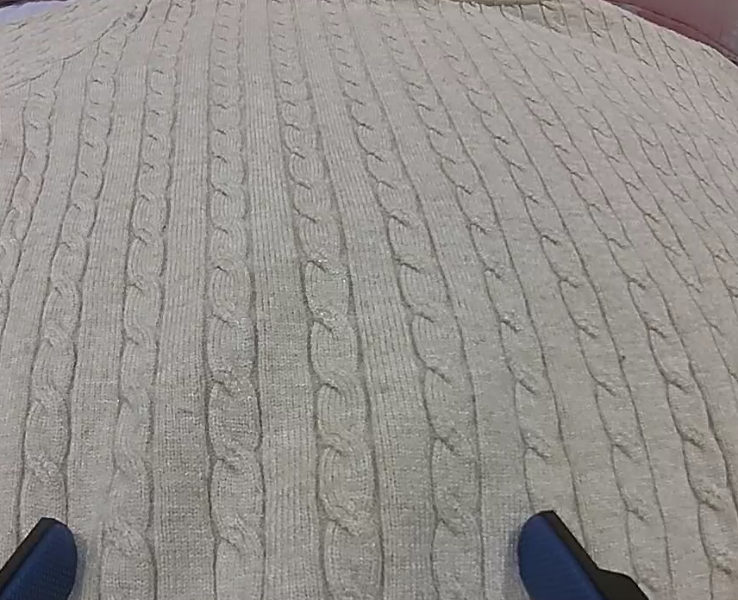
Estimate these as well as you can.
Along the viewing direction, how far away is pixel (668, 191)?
About 203 mm.
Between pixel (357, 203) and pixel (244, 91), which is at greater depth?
Pixel (244, 91).
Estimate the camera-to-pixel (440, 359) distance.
About 142 mm.
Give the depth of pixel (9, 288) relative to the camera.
About 142 mm.
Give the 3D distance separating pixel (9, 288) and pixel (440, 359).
About 134 mm.
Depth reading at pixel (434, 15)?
About 278 mm.
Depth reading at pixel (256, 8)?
About 270 mm.
